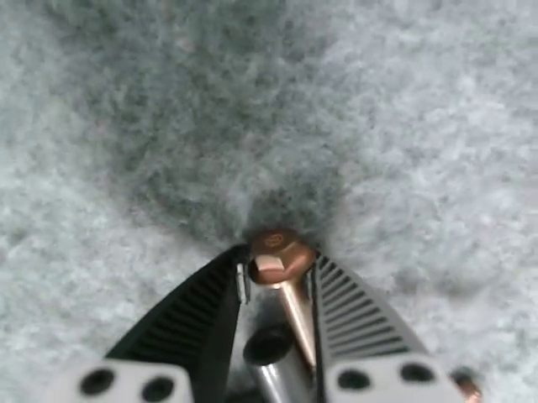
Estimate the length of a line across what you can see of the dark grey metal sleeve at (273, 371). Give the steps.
Real size ≈ 1.5 cm
Endpoints: (255, 379), (301, 359)
Apparent size = √((301 − 255)² + (379 − 359)²) = 50 px
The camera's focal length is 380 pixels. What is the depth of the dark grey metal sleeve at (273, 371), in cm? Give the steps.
Distance from the camera = focal length × real size / apparent size = 380 × 1.5 / 50 = 11.4 cm
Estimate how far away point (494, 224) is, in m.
0.120
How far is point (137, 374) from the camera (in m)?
0.073
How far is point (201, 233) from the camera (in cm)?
11.3
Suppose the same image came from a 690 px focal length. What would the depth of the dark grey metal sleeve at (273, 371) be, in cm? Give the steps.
Distance from the camera = focal length × real size / apparent size = 690 × 1.5 / 50 = 20.7 cm
